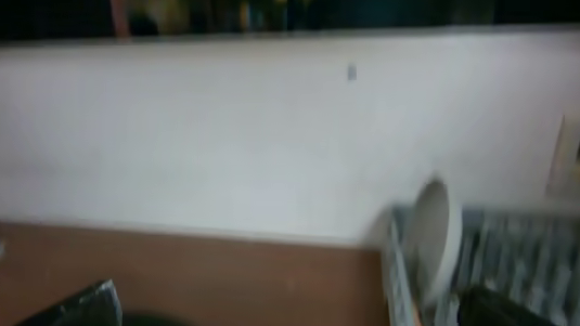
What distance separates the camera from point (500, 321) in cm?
7.6

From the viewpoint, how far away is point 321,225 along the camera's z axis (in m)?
0.715

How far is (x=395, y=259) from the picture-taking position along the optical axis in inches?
19.57

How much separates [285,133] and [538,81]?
433mm

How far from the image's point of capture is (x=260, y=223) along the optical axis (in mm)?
735

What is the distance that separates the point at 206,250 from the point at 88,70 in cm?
43.2

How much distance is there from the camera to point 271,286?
58.9cm

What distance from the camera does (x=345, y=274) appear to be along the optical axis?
0.619 m

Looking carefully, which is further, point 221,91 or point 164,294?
point 221,91

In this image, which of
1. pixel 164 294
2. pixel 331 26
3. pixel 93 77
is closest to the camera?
pixel 164 294

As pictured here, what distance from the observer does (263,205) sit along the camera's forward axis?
723 mm

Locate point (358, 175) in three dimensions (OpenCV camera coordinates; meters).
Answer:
(0.130, 0.025, 0.674)

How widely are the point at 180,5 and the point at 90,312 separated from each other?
0.691 metres

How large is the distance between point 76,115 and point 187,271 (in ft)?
1.347

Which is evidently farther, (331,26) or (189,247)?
(189,247)

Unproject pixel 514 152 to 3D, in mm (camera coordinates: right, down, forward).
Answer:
(394, -19, 620)

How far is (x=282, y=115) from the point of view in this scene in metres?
0.662

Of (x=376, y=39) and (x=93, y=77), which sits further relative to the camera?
(x=93, y=77)

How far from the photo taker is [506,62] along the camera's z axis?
1.902 feet

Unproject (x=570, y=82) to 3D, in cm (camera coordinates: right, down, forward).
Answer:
(45.5, -13.0, 57.5)

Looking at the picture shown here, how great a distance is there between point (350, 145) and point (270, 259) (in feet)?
0.861

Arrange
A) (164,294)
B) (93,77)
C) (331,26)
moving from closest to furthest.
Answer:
(164,294) < (331,26) < (93,77)

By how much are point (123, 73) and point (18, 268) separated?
41.3 centimetres
